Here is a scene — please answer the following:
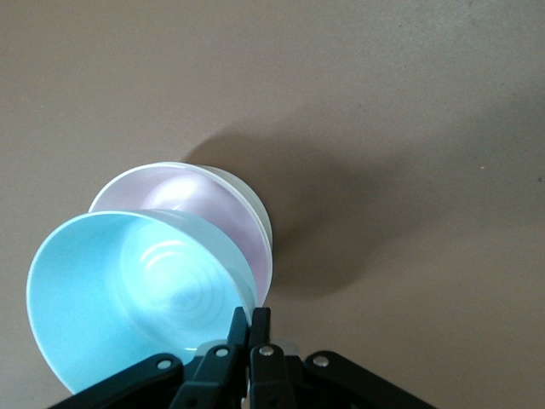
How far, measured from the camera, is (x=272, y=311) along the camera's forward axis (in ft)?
0.807

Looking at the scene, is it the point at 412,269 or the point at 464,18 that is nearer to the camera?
the point at 464,18

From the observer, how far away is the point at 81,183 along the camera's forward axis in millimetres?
251

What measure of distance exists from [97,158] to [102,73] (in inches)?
2.34

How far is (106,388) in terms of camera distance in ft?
0.319

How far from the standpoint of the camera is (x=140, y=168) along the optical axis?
0.671ft

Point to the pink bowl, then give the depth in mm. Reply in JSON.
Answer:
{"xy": [195, 192], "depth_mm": 224}

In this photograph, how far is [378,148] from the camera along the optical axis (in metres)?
0.197

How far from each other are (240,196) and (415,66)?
0.126 m

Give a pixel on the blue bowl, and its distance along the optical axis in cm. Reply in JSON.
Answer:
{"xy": [128, 290], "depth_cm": 19.6}

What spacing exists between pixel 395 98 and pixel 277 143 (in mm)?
75

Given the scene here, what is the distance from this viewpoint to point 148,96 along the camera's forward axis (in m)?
0.221

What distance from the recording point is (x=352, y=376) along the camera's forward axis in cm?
10.1

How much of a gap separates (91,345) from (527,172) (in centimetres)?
26.0

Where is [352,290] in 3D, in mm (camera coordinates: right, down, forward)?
(54, 59, 227)

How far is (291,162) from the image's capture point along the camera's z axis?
21.2 cm

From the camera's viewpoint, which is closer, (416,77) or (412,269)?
(416,77)

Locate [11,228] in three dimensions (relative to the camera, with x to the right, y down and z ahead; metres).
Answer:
(-0.227, 0.020, 0.282)

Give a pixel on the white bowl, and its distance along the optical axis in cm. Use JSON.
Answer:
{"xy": [261, 223], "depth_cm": 21.2}

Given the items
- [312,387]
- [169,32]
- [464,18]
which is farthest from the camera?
[169,32]
